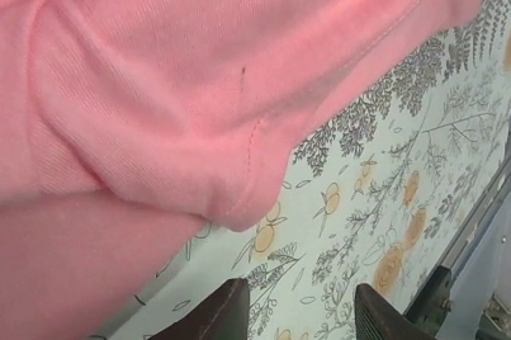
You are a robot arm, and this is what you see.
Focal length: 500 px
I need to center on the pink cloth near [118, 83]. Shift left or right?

Left

